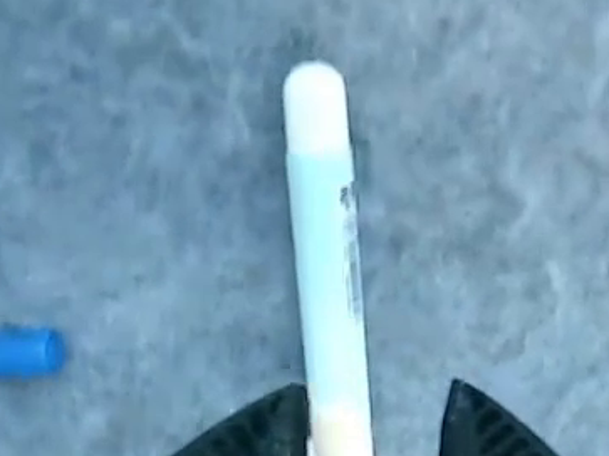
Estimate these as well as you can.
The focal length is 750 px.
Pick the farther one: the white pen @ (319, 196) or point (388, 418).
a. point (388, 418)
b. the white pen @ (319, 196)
a

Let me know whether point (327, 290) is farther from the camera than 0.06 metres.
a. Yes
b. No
a

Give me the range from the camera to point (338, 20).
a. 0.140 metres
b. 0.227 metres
a

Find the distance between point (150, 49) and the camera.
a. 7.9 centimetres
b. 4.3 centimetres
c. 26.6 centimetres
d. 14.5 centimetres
d

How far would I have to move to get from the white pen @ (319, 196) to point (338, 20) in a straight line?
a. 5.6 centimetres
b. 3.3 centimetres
b

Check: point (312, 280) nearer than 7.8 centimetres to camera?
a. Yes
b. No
b

